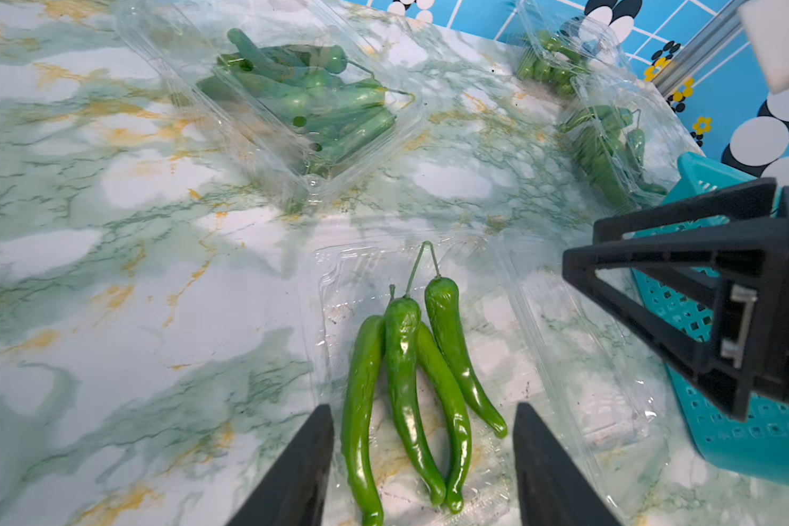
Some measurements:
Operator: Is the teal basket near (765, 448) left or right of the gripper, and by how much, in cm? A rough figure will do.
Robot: right by 24 cm
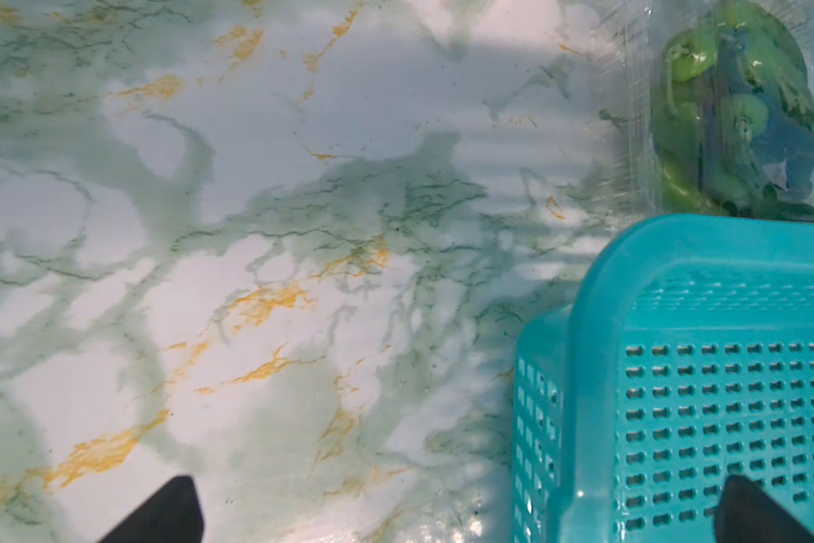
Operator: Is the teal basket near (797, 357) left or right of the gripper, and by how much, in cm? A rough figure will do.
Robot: right by 18 cm
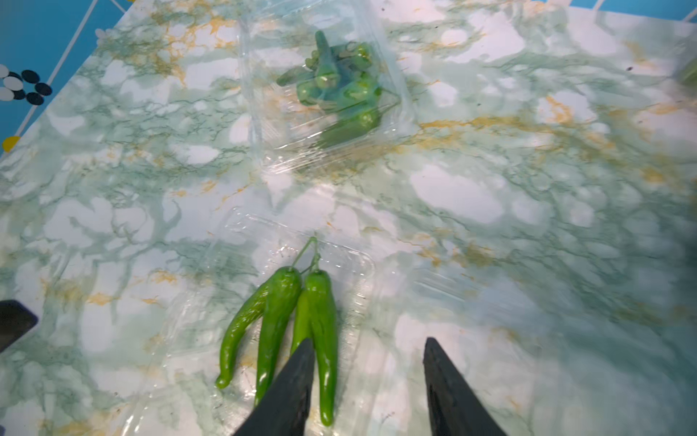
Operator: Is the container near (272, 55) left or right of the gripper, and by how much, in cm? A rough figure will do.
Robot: left by 12 cm
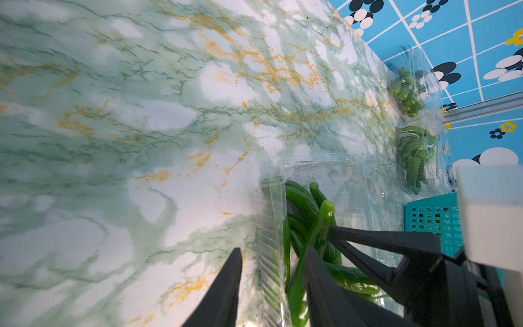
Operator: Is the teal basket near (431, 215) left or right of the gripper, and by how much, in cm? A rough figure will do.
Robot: right by 31 cm
